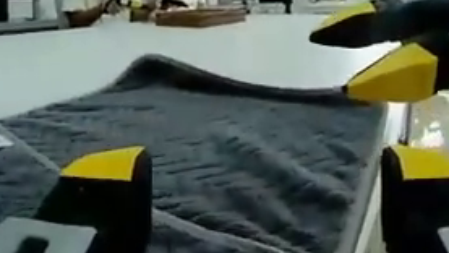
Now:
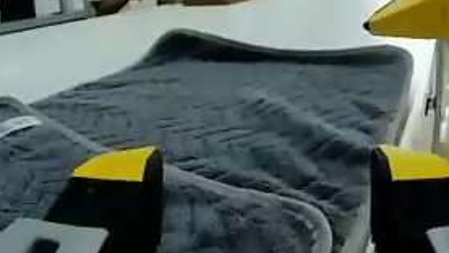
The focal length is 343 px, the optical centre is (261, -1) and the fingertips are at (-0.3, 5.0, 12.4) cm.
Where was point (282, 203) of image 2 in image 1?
[259, 249]
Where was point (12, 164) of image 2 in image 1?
out of view
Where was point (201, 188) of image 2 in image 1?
[176, 230]
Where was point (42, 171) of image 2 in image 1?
[15, 198]
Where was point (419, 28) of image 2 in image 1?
[396, 92]
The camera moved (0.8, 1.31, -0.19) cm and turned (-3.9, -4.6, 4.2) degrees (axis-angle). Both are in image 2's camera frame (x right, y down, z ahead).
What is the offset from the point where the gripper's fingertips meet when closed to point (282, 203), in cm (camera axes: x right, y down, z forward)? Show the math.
In image 1: (259, 249)
Lens distortion: large, but it mostly cancels out here
Without the rotation = (259, 249) rotated by (3.9, 4.6, -4.2) degrees = (303, 214)
Disparity in x = 303 − 282 = 21 px
Pixels from centre = 303 − 261 = 42 px
Depth = (focal length × move right − pixels from centre × move ahead) / disparity = (343 × 0.8 − 42 × (-0.19)) / 21 = (274.4 − (-7.98)) / 21 = 282.38 / 21 = 13.4 cm
Right of the camera ≈ 1.0 cm
Down from the camera ≈ 9.2 cm
From the fingertips = (right, down, depth) − fingertips = (1.0, 9.2, 13.4) − (-0.3, 5.0, 12.4) = (1.3, 4.2, 1.0) cm
Between the fingers? no
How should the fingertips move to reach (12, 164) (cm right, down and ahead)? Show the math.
In image 1: out of view, so can't triangulate
Depth by eye ≈ 15.7 cm
Right of the camera ≈ -16.0 cm
Down from the camera ≈ 10.6 cm
From the fingertips = (right, down, depth) − fingertips = (-16.0, 10.6, 15.7) − (-0.3, 5.0, 12.4) = (-15.7, 5.6, 3.3) cm
Between the fingers? no
